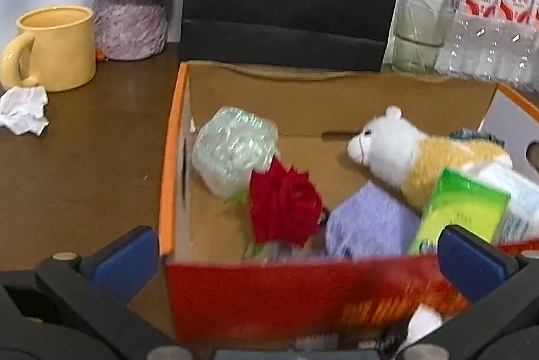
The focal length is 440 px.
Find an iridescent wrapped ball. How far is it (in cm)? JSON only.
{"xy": [234, 148], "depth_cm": 30.4}
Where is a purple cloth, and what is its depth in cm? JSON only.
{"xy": [369, 225], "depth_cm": 30.6}
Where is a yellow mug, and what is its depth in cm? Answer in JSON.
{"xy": [53, 49], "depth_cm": 41.8}
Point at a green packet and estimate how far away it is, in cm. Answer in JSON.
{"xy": [463, 213], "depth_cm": 26.4}
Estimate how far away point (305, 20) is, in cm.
52.0
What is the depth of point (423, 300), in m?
0.224
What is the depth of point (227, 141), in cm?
30.4
